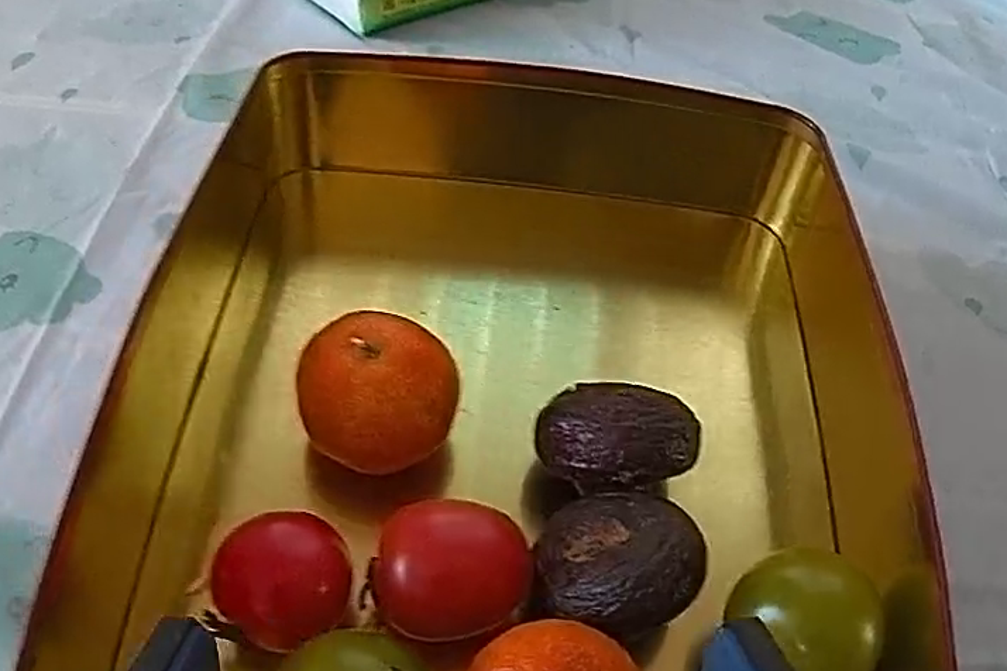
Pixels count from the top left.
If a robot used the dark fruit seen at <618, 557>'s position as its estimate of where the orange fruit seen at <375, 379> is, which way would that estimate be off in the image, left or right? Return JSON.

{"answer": "right"}

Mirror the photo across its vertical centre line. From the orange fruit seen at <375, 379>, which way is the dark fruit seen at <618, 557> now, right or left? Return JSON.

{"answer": "left"}

